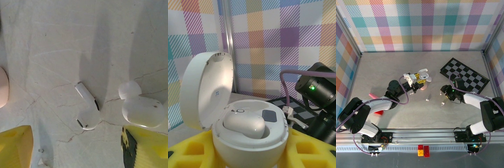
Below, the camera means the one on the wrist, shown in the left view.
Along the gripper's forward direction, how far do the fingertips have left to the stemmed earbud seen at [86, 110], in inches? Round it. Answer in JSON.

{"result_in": 1}

